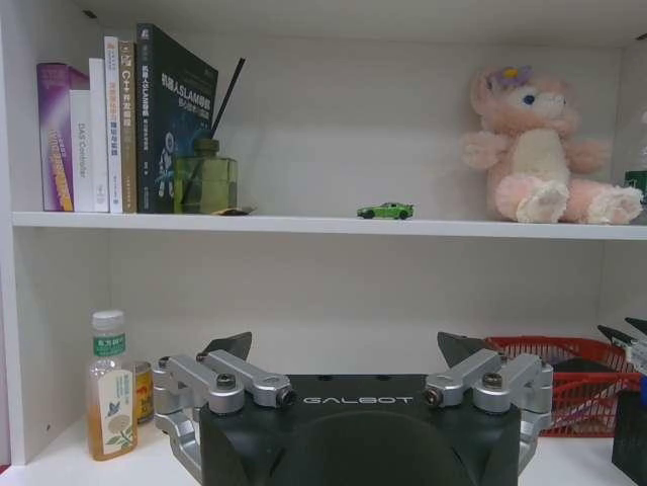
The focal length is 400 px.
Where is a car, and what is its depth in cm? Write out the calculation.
Pixel: (384, 212)
Endpoints: (357, 210), (414, 211)
Size in pixels = √((414 − 357)² + (211 − 210)²) = 57 px
Real size ≈ 8.3 cm
Distance = focal length × real size ÷ size in pixels = 400 × 8.3 ÷ 57 = 58.2 cm
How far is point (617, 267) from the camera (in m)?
0.743
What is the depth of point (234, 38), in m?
0.716
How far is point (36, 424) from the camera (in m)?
0.560
